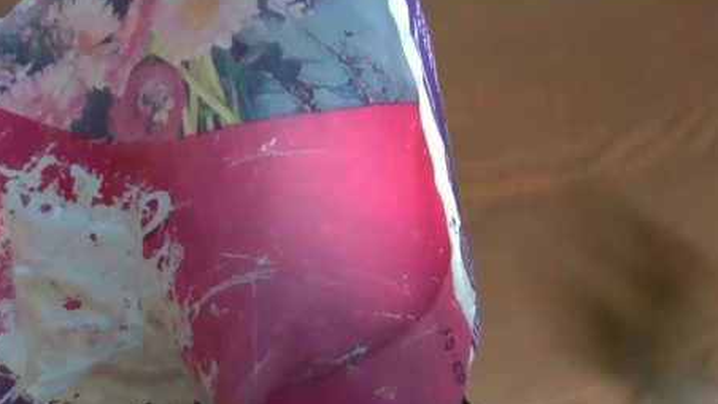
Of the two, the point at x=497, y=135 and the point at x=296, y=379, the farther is the point at x=497, y=135.
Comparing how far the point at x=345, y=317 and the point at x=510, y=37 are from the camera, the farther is the point at x=510, y=37.
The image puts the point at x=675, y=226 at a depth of 502 millimeters.
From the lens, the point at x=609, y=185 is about 490 millimeters away.
